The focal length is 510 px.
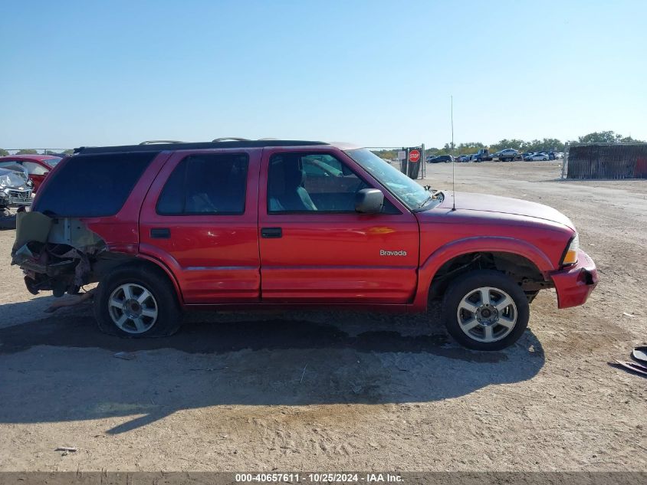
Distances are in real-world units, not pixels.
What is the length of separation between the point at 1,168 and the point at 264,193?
12.6 meters

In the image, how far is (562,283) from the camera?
4556mm

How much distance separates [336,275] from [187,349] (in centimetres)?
160

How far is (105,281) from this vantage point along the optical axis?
5022 mm

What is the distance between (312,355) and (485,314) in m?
1.62

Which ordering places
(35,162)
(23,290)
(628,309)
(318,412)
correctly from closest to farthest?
(318,412) → (628,309) → (23,290) → (35,162)

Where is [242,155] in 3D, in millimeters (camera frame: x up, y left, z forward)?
(845, 782, 4925)

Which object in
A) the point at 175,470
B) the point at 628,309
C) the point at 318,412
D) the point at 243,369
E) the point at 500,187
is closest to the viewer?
the point at 175,470

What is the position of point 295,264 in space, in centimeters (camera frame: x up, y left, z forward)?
(-21, 26, 475)

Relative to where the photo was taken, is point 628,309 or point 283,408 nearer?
point 283,408

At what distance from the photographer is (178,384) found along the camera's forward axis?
13.6ft

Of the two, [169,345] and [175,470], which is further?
[169,345]

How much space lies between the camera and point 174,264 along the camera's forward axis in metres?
4.90

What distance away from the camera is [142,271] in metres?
4.95

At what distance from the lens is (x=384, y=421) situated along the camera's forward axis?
3516 mm

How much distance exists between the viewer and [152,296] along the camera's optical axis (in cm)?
501

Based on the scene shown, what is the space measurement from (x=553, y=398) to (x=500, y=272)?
1.25m

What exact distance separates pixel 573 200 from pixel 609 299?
12276 millimetres

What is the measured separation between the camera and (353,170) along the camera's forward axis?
4.73 meters

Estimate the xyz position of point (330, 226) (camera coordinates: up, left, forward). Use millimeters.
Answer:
(147, -66, 4641)

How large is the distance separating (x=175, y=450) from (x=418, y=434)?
1570 mm

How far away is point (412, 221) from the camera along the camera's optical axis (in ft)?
15.0

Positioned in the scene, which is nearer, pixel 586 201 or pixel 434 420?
pixel 434 420
